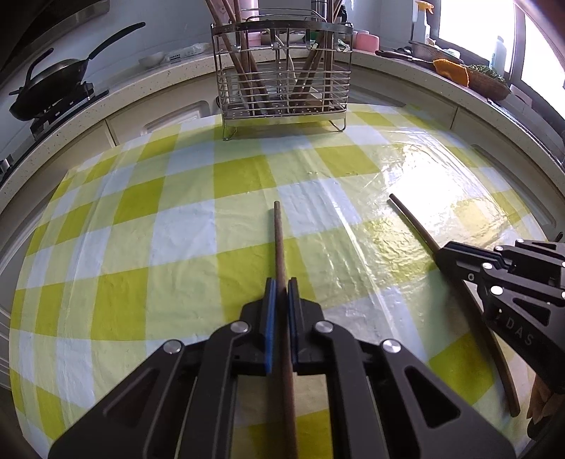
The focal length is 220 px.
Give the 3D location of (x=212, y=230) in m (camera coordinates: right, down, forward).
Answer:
(-0.054, -0.002, 0.163)

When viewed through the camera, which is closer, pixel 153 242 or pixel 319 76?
pixel 153 242

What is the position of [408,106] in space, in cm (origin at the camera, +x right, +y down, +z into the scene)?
(30.7, -30.6, 39.7)

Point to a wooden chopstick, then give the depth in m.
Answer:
[279,247], 0.148 m

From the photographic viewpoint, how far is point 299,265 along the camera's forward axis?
0.143 meters

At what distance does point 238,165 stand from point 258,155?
2.7 centimetres

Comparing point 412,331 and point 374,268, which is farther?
point 374,268

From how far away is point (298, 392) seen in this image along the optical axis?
0.094 m

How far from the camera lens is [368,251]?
5.82 inches

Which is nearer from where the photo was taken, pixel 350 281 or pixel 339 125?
pixel 350 281

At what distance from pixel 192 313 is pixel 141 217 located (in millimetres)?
113

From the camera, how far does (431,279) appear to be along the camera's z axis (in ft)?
0.430

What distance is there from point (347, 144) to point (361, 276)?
0.572 ft

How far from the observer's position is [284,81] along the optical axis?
216mm

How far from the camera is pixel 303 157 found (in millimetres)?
221

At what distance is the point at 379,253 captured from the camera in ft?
0.482

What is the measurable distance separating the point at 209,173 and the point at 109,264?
0.133m

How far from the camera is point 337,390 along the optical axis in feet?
0.161
